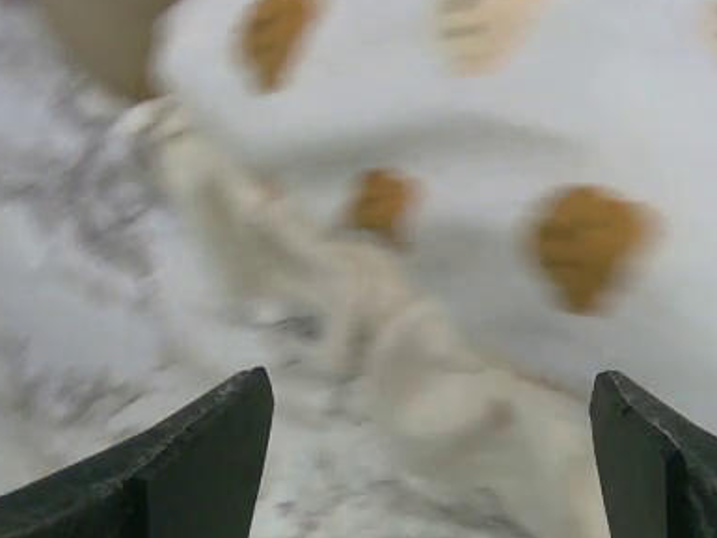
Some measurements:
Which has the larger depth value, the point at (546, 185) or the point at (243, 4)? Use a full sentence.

Of the point at (546, 185) and the point at (243, 4), the camera is farther from the point at (243, 4).

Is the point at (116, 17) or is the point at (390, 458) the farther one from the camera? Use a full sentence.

Of the two, the point at (116, 17) and the point at (390, 458), the farther is the point at (390, 458).

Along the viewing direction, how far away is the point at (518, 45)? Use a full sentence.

The point at (518, 45) sits 21.8 cm from the camera.

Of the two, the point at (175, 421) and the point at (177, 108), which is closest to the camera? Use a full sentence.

Depth-wise, of the point at (175, 421) and the point at (177, 108), the nearer is the point at (175, 421).

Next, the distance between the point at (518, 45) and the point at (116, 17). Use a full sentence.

distance from the point at (518, 45) to the point at (116, 17) is roughly 17.5 cm

